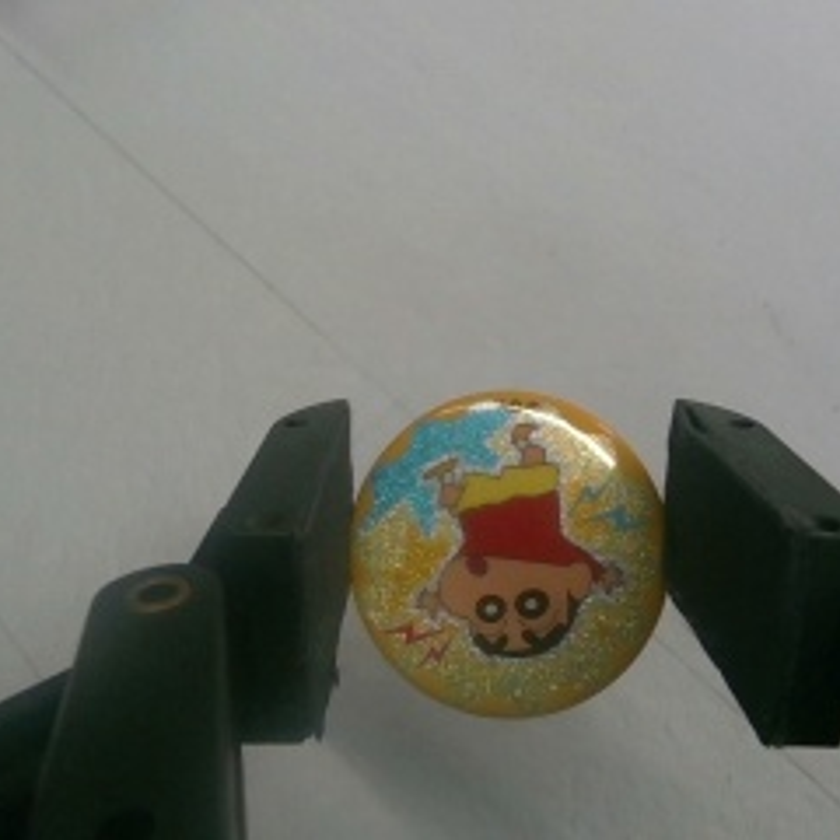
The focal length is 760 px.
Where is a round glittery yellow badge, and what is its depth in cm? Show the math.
Pixel: (509, 589)
Opposite edges: (507, 393), (507, 715)
Size in pixels = 715 − 393 = 322 px
Actual size ≈ 3.6 cm
Depth = focal length × actual size / size in pixels = 760 × 3.6 / 322 = 8.5 cm
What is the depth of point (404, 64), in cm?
23.7
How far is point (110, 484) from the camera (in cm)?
16.7
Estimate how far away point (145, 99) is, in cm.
22.8
